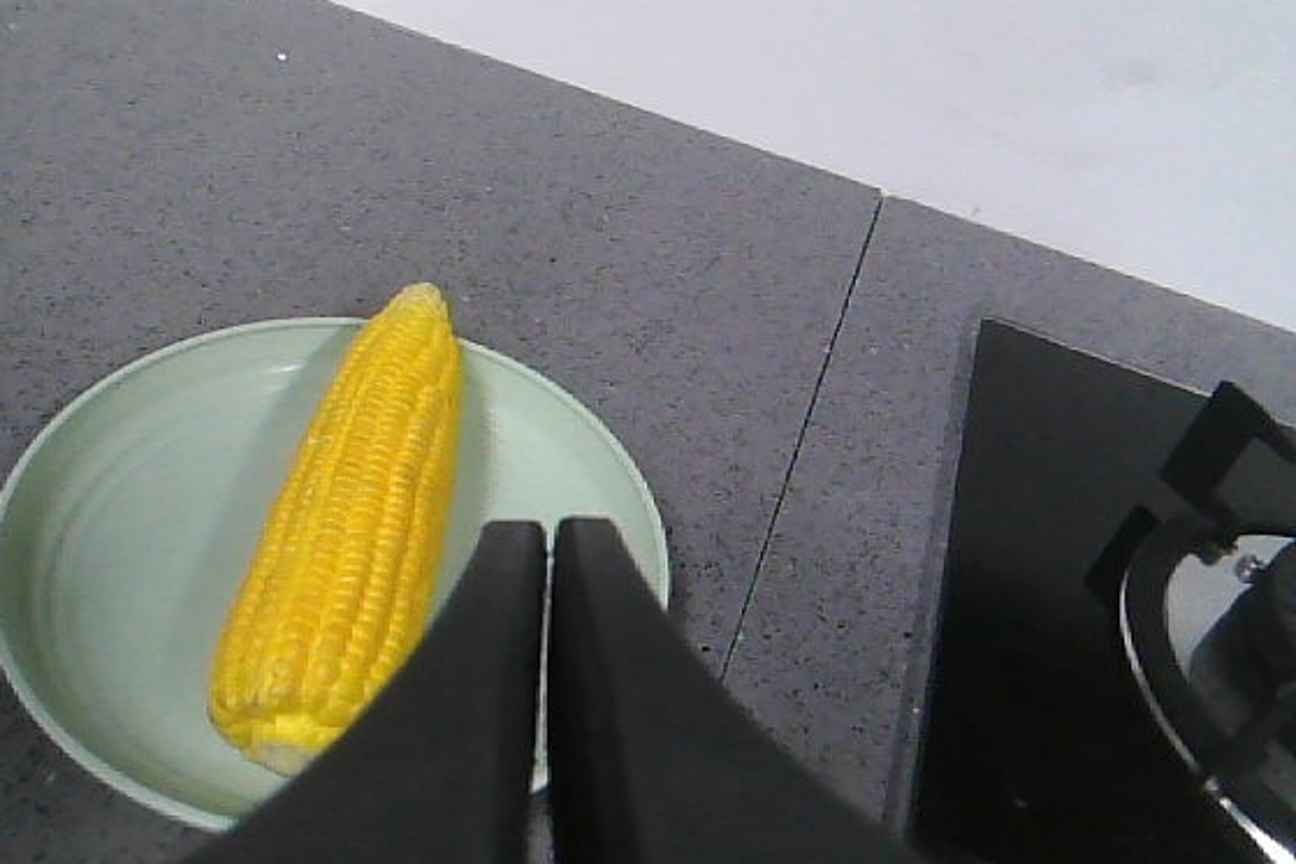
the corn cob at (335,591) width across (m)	0.048
